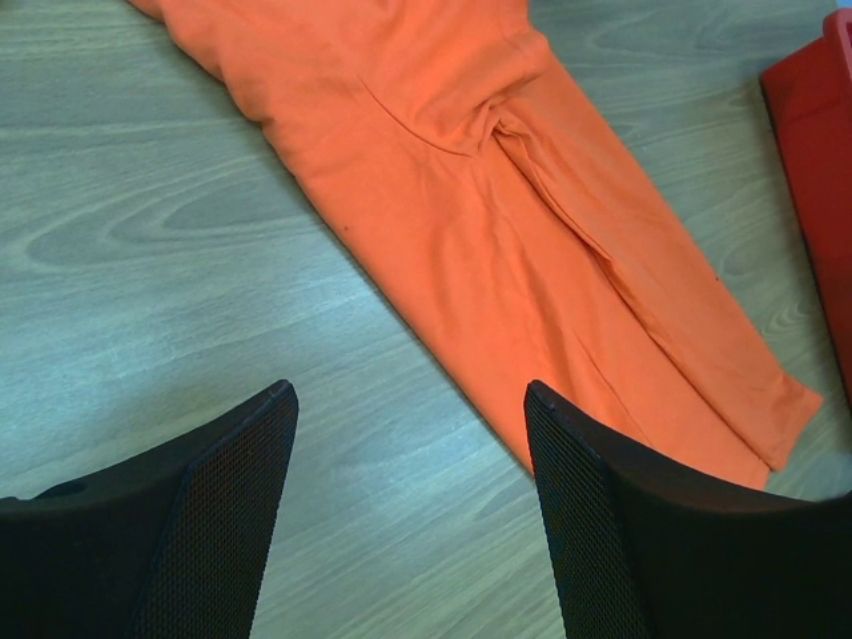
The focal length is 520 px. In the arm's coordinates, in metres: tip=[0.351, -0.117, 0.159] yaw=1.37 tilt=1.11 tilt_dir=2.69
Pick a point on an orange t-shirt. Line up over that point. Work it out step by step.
Orange t-shirt: pixel (430, 125)
Where the gripper would land: (294, 403)
Gap right in the image ≈ 0.072 m
Gap up in the image ≈ 0.170 m
Image right, in the arm's axes = (cos(yaw), sin(yaw)) = (cos(1.37), sin(1.37)) = (0.199, 0.980)
Image up, in the arm's axes = (-sin(yaw), cos(yaw)) = (-0.980, 0.199)
Move = gap right * image right + gap up * image up = 0.072 * (0.199, 0.980) + 0.170 * (-0.980, 0.199) = (-0.152, 0.104) m
Goal = tip + move = (0.351, -0.117) + (-0.152, 0.104) = (0.199, -0.013) m
Distance to move = sqrt((-0.152)^2 + 0.104^2) = 0.184 m
Lined up before the move (within 0.02 m)? 0.184 >= 0.02, so no
